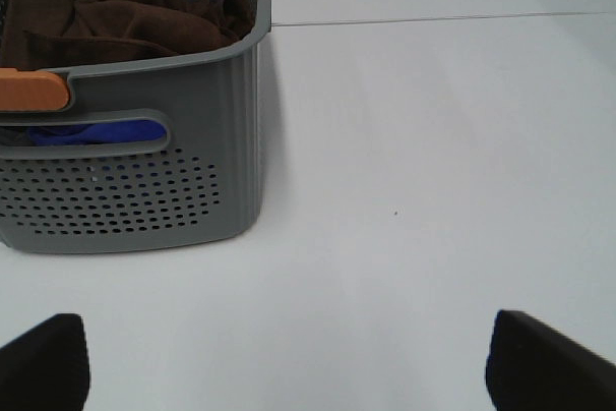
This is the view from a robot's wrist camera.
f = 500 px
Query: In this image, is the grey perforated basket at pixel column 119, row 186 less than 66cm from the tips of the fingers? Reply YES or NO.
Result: YES
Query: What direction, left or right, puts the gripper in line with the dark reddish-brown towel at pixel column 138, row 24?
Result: Left, that's it.
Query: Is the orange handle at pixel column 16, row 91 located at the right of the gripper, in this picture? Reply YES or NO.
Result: NO
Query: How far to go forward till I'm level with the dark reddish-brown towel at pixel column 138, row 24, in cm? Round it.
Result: 41cm forward.
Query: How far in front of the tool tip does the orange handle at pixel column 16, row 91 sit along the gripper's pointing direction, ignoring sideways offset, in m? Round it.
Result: About 0.20m.
